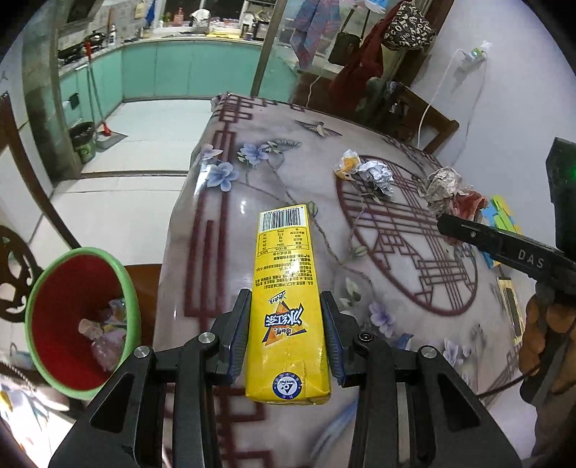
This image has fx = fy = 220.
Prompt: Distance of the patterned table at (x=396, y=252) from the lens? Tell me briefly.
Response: Estimated at 13.1 in.

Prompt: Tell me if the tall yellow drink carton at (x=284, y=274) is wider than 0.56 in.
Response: yep

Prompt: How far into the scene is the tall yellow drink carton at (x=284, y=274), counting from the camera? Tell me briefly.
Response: 4.7 in or so.

